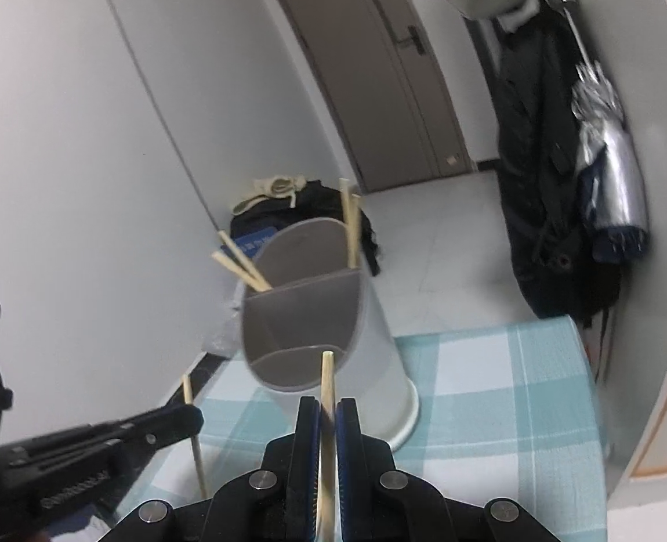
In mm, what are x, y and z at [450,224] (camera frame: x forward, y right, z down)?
(1675, 567, -234)

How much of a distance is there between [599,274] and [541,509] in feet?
1.089

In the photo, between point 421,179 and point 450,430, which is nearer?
point 450,430

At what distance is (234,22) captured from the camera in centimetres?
172.9

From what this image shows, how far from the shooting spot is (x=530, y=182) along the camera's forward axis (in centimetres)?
39.1

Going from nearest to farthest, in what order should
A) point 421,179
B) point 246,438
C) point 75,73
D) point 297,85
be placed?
point 246,438 → point 75,73 → point 297,85 → point 421,179

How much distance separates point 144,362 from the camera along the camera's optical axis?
1055 mm

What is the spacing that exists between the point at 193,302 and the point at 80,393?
1.840ft

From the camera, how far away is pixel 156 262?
1165 mm

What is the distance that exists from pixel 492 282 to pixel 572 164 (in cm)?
86.3

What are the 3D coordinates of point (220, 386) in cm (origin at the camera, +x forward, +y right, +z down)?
(44.1, -15.1, 15.1)

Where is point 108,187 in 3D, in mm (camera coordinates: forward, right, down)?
(1021, -755, -309)

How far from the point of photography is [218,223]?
4.818 feet

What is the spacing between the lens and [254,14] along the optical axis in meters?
1.927

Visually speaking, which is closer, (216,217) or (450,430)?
(450,430)

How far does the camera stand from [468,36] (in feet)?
5.966

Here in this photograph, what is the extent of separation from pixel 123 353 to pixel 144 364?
0.286 feet

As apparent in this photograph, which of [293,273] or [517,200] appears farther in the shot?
[517,200]

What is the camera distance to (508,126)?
375 millimetres

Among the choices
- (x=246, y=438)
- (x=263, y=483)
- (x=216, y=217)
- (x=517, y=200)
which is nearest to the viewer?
(x=263, y=483)

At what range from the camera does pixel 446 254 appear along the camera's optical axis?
4.708ft

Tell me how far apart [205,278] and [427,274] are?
0.869 metres

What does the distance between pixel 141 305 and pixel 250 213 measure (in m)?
0.578
